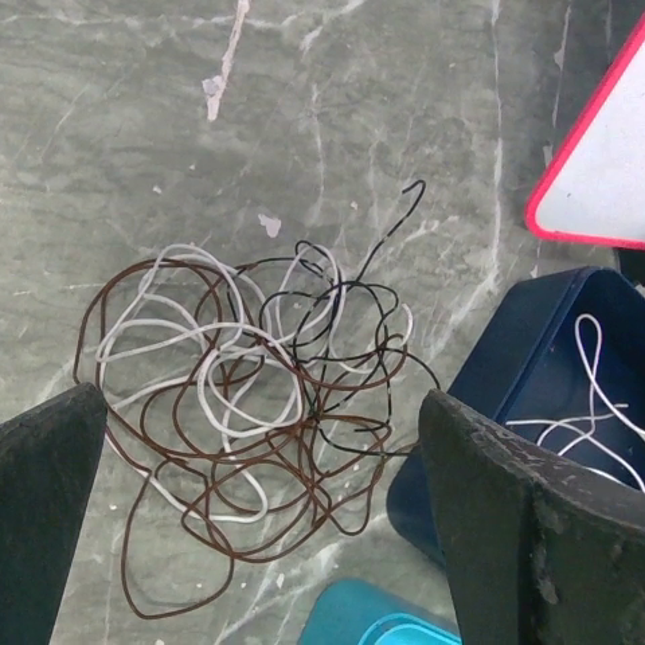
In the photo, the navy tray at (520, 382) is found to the right of the gripper.
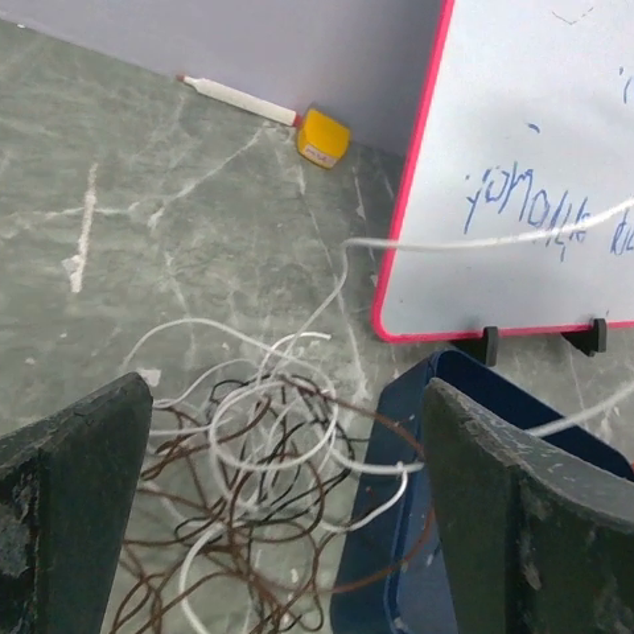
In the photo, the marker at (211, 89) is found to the left of the gripper.
